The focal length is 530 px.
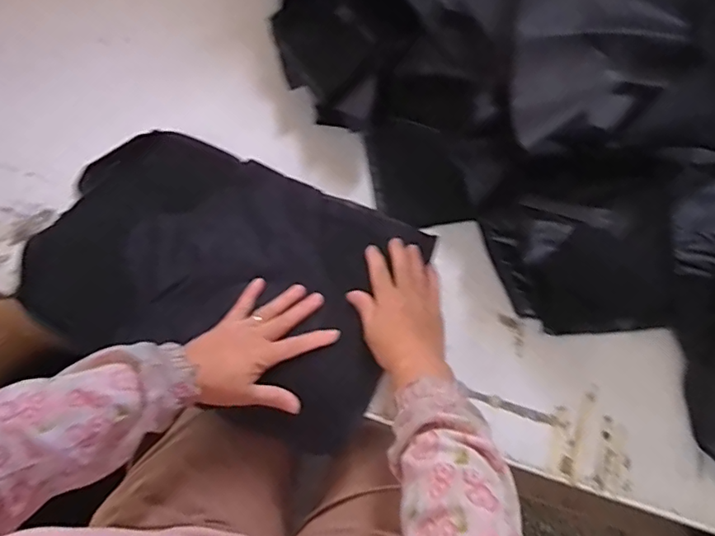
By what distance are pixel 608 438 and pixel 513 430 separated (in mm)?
100

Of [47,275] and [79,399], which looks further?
[47,275]

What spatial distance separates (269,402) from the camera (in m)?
0.551

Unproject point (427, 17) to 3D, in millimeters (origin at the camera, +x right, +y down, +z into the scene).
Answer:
(76, -271, 564)

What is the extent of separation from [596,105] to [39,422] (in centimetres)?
53.0

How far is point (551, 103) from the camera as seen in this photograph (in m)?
0.446

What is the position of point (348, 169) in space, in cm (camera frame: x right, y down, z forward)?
(-1.1, -12.6, 67.8)

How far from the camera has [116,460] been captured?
18.99 inches

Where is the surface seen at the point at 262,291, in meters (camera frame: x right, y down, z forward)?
(-0.106, 0.026, 0.603)

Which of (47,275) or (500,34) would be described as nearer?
(500,34)

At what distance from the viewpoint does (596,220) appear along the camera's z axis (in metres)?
0.460

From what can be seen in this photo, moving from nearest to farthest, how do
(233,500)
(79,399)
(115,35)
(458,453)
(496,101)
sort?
(458,453) → (79,399) → (496,101) → (233,500) → (115,35)

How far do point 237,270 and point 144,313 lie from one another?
107 mm

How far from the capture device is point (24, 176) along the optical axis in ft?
2.262

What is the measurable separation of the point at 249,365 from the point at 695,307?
487 millimetres

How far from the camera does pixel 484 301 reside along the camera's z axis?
0.596m

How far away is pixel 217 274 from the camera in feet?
1.985

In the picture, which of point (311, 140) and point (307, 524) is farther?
point (311, 140)

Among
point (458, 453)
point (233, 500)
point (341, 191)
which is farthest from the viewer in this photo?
point (341, 191)

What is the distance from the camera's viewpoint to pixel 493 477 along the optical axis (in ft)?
1.303

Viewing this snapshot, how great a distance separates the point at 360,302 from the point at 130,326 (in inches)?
9.82

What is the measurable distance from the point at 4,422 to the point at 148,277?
9.09 inches

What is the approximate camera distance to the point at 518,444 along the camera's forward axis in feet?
1.747
